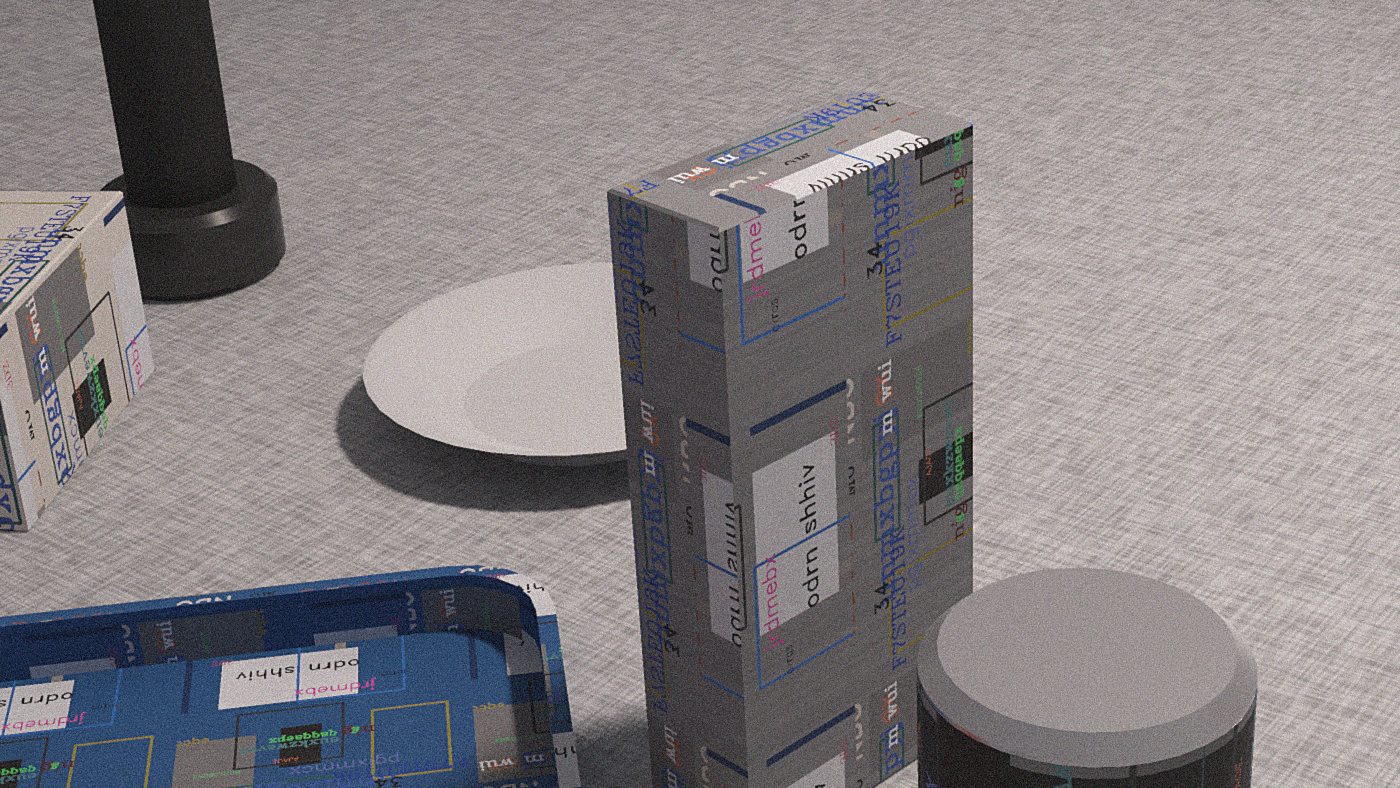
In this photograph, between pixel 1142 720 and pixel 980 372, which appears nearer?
pixel 1142 720

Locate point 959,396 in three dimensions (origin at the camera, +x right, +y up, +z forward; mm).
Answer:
(66, -1, 589)

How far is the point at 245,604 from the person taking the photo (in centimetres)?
67.8

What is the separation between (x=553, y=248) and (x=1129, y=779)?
1.824ft

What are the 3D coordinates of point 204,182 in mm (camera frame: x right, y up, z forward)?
(-196, 84, 917)

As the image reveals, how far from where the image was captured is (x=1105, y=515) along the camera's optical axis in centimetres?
73.6

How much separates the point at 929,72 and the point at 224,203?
367mm

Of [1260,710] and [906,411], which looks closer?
[906,411]

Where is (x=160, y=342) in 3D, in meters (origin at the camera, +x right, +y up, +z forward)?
(-0.207, 0.020, 0.889)

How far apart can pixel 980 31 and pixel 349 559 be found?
0.551 metres

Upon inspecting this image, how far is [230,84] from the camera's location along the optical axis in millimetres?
1155

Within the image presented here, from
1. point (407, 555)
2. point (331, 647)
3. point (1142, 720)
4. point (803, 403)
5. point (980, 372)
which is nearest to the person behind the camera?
point (1142, 720)

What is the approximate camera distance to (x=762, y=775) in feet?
1.903

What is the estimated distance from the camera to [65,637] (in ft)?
2.214

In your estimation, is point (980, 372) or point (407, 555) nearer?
point (407, 555)

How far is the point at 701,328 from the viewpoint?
52.6 cm

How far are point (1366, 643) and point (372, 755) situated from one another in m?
0.284

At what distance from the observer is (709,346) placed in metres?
0.526

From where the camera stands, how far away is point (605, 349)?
853 mm

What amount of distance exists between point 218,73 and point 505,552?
0.927 feet

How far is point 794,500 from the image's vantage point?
0.556 meters

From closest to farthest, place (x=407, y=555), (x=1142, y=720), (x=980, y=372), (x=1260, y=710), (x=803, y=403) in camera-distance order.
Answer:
(x=1142, y=720) < (x=803, y=403) < (x=1260, y=710) < (x=407, y=555) < (x=980, y=372)

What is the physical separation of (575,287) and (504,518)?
0.478 ft
